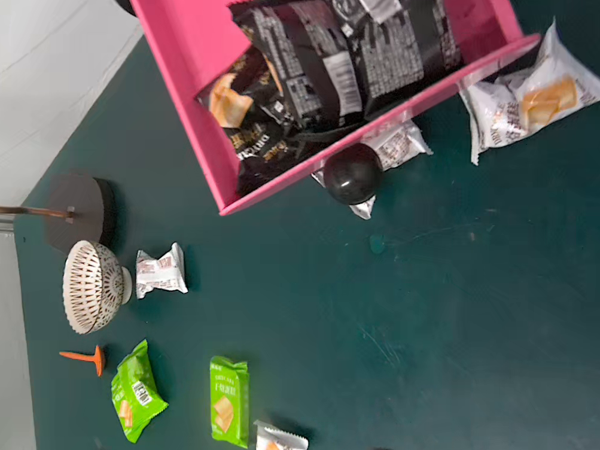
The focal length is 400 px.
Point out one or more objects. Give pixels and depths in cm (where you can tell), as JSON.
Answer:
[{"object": "patterned white bowl", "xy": [92, 286]}, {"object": "orange peg", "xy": [94, 358], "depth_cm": 53.0}]

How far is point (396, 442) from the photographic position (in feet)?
0.98

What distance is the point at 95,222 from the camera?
1.772ft

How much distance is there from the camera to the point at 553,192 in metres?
0.27

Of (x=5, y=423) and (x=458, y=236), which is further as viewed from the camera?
(x=5, y=423)

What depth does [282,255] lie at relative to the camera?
37.3 centimetres

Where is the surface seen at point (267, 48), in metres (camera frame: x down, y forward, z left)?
(-0.076, 0.194, 0.017)

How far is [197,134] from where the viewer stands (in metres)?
0.25

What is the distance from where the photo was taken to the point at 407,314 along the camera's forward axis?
30.7 centimetres

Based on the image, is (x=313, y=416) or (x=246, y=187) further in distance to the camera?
(x=313, y=416)

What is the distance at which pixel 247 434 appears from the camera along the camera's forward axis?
371 mm

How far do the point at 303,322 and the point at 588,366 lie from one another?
185 millimetres

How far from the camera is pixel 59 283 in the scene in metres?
0.63

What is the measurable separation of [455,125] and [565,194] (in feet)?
0.25

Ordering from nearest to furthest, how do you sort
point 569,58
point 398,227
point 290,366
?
point 569,58
point 398,227
point 290,366

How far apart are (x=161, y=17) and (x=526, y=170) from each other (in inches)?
9.74

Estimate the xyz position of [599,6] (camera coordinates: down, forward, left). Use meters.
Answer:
(-0.115, 0.272, -0.166)

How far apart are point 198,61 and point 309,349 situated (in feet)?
0.75
